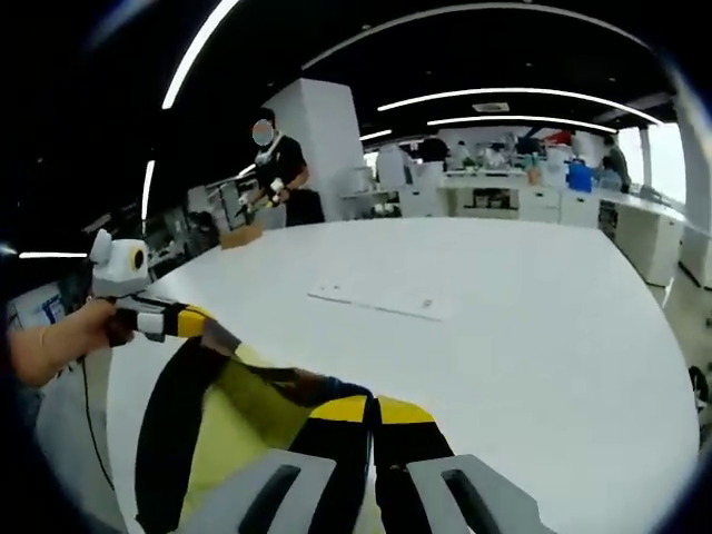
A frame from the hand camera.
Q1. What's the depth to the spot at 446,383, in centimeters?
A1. 23.4 centimeters

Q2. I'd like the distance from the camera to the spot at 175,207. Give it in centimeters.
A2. 380.5 centimeters

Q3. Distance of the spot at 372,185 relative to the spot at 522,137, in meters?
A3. 4.286 meters

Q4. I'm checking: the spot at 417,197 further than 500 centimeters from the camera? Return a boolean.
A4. false

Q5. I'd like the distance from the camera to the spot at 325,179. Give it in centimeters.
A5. 268.1 centimeters

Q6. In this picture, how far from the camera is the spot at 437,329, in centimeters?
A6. 31.6 centimeters

